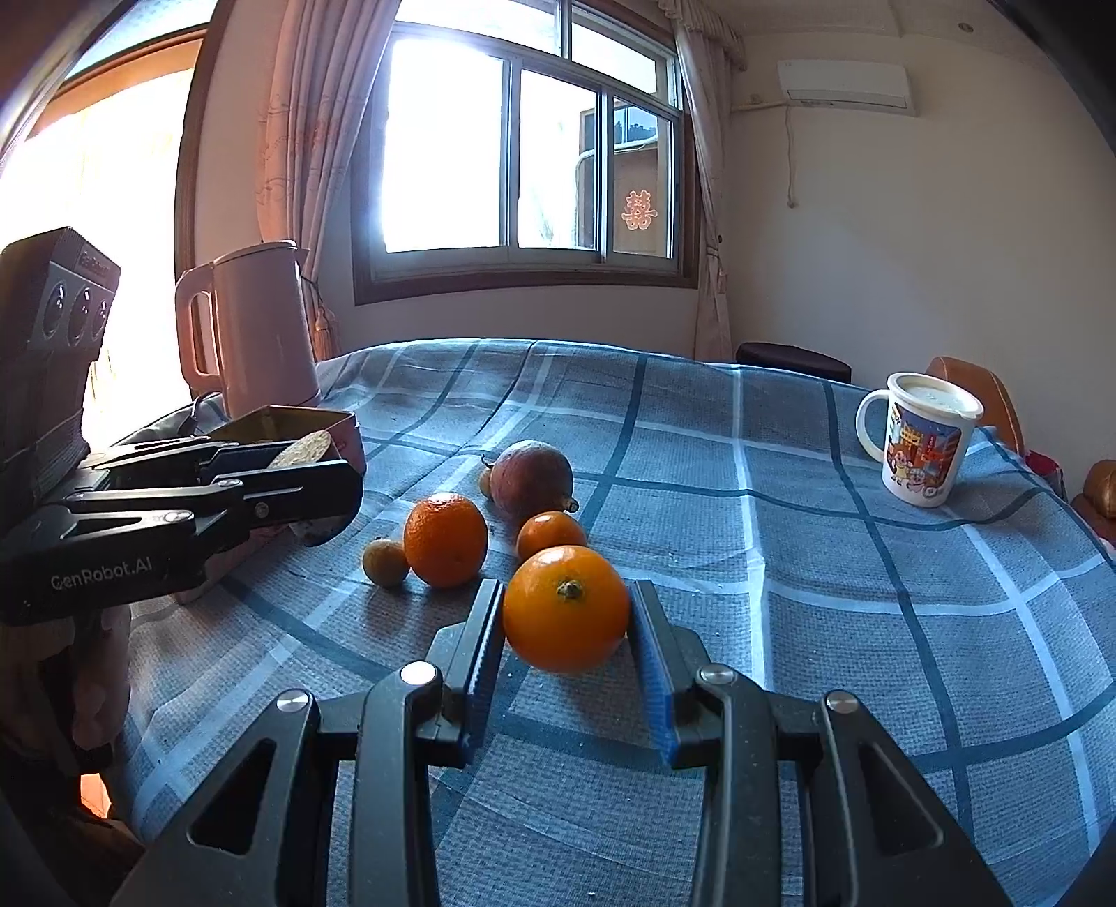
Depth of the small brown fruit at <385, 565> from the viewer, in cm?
19.9cm

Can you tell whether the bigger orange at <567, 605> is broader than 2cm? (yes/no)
yes

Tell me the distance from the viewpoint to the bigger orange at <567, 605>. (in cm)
9.8cm

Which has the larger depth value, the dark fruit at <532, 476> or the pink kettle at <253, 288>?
the pink kettle

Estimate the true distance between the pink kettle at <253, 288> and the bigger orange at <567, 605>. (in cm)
52.4cm

